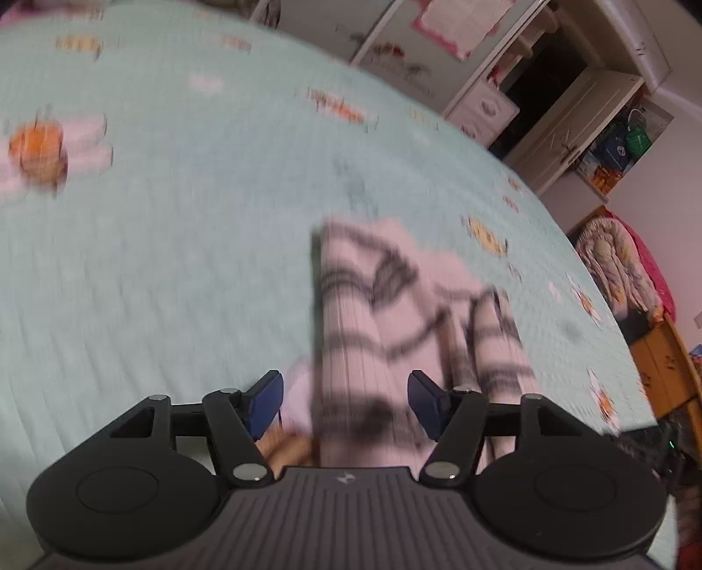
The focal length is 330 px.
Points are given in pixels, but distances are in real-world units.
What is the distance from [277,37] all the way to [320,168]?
2.647 feet

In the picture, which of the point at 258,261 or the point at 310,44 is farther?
the point at 310,44

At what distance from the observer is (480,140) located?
2013mm

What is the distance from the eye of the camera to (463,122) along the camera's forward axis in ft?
6.319

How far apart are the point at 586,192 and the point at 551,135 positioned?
2.133 feet

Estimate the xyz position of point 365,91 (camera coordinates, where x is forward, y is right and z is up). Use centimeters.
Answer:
(74.1, 5.3, 54.4)

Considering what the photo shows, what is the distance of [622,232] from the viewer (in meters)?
1.246

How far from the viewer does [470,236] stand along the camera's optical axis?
46.7cm

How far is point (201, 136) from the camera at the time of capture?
269mm

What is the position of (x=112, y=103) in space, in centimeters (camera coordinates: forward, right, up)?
(22.8, -24.1, 20.1)

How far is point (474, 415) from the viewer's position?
0.084 m

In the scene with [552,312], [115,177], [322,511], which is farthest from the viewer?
[552,312]

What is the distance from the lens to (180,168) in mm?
228

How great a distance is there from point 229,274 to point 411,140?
58.9cm

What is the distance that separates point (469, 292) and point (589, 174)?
2812 millimetres

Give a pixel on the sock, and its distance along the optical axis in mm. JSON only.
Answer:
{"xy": [351, 307], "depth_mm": 208}

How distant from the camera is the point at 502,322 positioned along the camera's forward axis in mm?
285

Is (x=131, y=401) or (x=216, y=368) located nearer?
(x=131, y=401)
